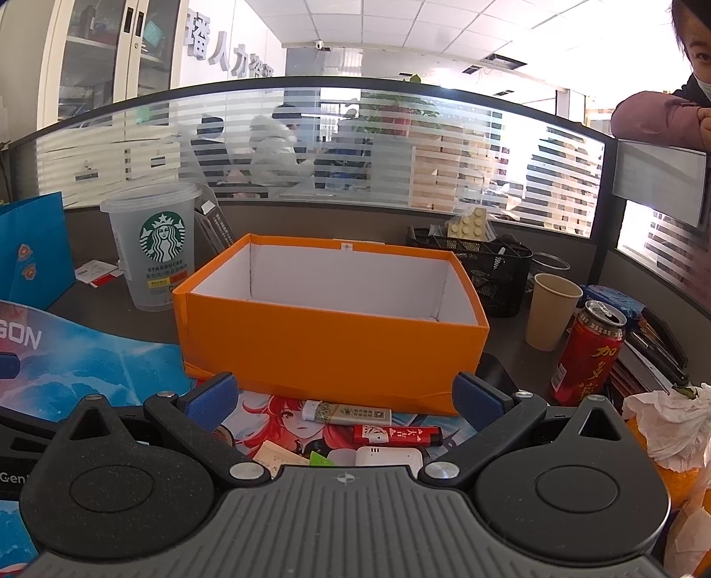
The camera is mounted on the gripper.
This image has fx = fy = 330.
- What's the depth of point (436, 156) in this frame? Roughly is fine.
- Roughly 20 inches.
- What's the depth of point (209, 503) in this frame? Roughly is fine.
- Roughly 2 inches.
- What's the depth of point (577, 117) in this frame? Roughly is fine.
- Roughly 146 inches.
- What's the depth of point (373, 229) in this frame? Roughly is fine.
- Roughly 22 inches.
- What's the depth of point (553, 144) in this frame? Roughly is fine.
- Roughly 18 inches.
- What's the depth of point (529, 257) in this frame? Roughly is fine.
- Roughly 18 inches.
